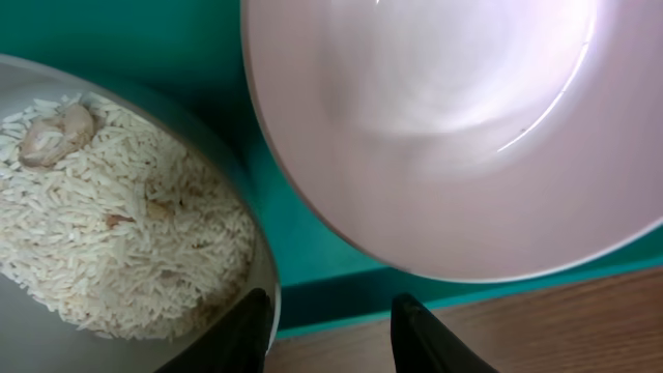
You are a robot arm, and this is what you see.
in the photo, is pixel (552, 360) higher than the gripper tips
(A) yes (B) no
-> B
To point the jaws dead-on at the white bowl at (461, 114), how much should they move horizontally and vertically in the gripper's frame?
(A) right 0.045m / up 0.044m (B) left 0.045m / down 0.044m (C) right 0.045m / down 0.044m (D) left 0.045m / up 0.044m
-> A
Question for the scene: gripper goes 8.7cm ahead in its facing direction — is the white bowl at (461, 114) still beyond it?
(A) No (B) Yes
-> A
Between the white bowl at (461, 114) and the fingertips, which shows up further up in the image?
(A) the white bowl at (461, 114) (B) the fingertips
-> A
